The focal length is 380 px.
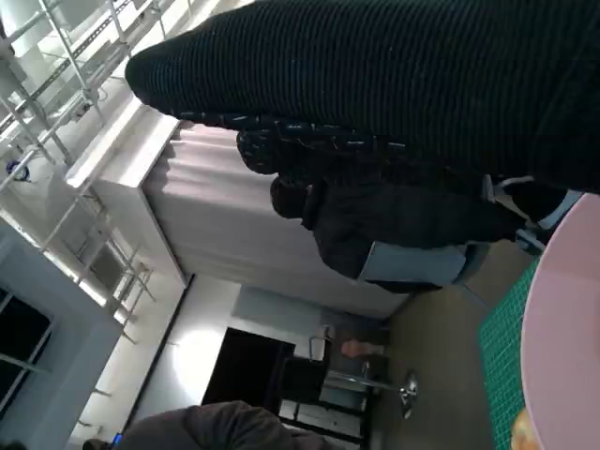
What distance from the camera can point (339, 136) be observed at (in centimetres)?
6.8

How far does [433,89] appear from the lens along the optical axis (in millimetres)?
58

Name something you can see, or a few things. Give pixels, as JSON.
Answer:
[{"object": "dark jacket", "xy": [403, 226]}, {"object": "bowl", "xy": [562, 320]}]

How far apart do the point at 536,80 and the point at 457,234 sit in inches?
40.20

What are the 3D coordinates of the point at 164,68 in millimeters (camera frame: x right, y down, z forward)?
(-27, -31, 76)

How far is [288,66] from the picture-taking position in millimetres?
66

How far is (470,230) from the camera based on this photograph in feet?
3.239

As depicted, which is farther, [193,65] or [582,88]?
[193,65]

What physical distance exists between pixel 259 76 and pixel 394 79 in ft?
0.079

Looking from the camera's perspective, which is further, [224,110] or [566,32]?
[224,110]

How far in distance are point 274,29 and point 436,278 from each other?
3.682ft

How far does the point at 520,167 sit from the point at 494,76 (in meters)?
0.015

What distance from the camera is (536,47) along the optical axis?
2.00 inches

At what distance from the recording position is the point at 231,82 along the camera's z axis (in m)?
0.071

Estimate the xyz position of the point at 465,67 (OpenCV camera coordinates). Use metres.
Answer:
(0.025, -0.023, 0.056)

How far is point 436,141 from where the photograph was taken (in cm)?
6.2

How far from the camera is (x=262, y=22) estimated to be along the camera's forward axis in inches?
2.64
